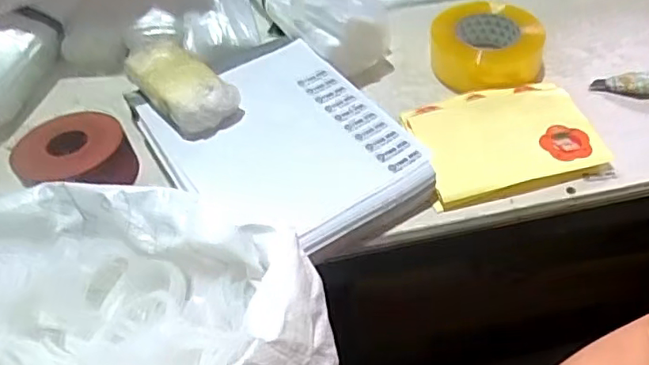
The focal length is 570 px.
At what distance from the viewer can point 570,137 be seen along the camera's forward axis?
575 mm

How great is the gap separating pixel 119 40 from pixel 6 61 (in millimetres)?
126

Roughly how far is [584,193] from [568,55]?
234 millimetres

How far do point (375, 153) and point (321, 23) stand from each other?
0.219 meters

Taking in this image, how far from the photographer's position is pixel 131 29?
762mm

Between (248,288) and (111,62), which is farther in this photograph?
(111,62)

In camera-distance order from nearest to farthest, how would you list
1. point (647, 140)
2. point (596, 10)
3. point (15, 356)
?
1. point (15, 356)
2. point (647, 140)
3. point (596, 10)

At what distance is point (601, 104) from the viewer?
0.627 m

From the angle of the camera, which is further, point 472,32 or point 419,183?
point 472,32

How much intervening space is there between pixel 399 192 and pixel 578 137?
214 millimetres

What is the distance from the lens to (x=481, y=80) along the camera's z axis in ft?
2.131

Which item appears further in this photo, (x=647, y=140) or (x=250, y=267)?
(x=647, y=140)

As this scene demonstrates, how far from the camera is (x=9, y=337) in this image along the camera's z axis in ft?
1.435

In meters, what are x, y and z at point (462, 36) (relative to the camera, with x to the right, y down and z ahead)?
(0.179, -0.187, 0.708)

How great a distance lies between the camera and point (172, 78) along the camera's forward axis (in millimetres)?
646

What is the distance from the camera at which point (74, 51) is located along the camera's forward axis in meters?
0.783

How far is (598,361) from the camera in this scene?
332mm

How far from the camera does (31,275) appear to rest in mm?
465

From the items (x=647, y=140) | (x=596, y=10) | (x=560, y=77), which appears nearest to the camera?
(x=647, y=140)

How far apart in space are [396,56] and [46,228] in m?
0.441

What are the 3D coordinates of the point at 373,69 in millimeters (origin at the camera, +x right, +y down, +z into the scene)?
(63, -140, 704)

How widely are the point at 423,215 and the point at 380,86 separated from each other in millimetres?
213

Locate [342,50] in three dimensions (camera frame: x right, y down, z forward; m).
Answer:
(0.024, -0.156, 0.675)
